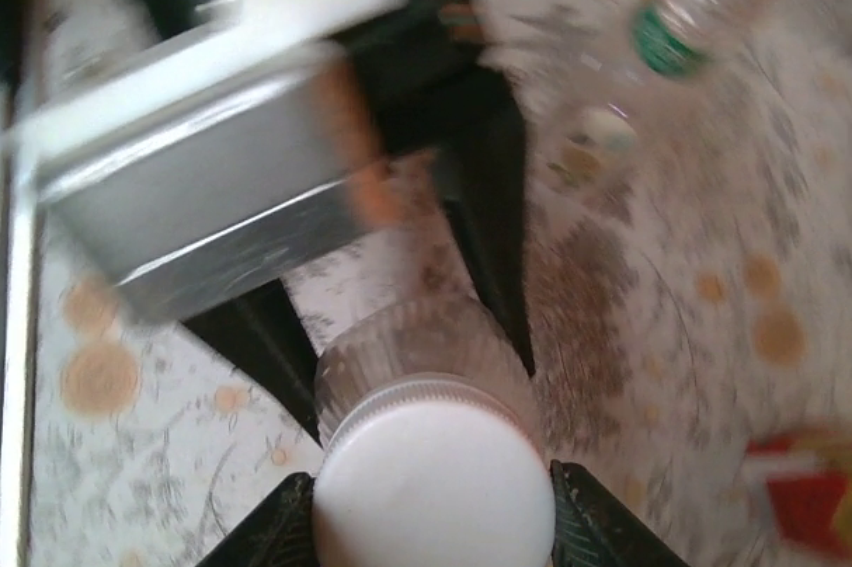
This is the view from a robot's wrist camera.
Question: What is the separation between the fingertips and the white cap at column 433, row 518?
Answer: Approximately 10 mm.

